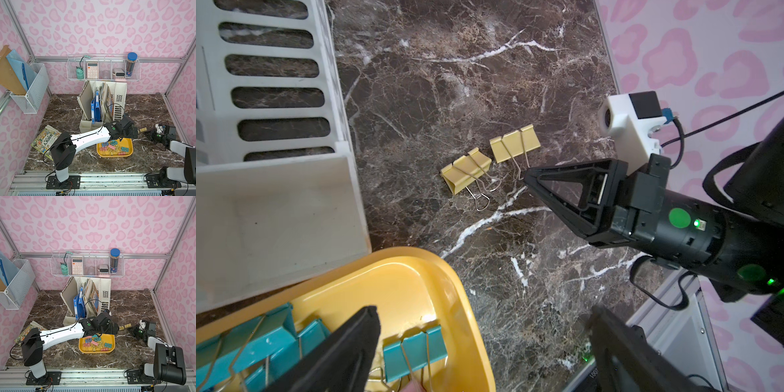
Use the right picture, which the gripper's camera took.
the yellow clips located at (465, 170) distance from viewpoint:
22.9 cm.
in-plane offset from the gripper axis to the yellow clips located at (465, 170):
Left: 1.8 cm / up: 0.4 cm.
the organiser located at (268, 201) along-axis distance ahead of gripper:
8.6 cm.
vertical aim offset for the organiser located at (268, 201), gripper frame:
Up: 0.7 cm.
